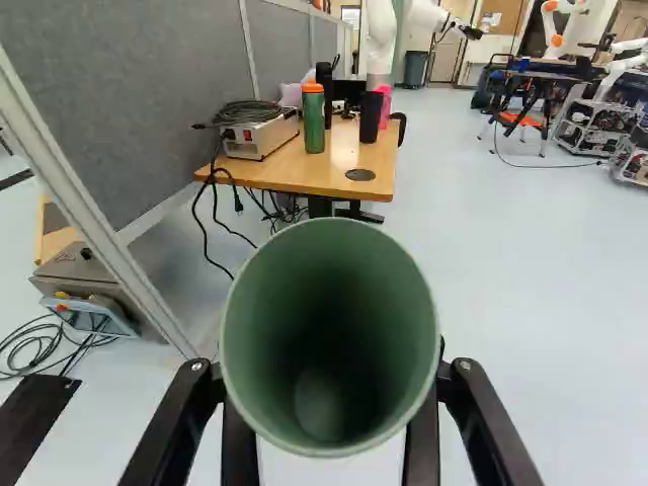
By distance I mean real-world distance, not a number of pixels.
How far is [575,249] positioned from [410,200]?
114.9 cm

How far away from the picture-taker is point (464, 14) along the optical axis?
5.843 m

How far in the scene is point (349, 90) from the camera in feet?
5.583

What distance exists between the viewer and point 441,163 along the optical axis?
107.71 inches

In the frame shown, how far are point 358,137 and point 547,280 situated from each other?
1332 mm

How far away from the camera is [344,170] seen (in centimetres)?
75.5

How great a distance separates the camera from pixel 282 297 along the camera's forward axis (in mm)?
129

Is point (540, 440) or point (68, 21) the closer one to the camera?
point (68, 21)

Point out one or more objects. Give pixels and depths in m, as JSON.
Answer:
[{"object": "table", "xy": [304, 177], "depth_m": 0.711}, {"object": "dark disc", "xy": [358, 173], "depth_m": 0.735}, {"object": "bottle", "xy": [314, 118], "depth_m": 0.794}, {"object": "green cup", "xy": [325, 334], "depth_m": 0.183}]

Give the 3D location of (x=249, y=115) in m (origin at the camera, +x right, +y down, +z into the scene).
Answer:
(-0.269, -0.445, 0.781)

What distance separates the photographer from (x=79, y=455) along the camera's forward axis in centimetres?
69.8

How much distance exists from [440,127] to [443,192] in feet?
8.168

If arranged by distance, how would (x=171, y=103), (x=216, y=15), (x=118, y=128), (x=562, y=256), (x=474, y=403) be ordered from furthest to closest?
(x=562, y=256) → (x=216, y=15) → (x=171, y=103) → (x=118, y=128) → (x=474, y=403)

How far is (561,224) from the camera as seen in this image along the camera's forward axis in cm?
180.7

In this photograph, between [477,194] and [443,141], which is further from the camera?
[443,141]

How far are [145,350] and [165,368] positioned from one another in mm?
140

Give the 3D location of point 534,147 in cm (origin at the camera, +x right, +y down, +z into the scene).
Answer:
(269.4, -141.4, 317.8)

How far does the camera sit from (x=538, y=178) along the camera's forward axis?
7.994 feet
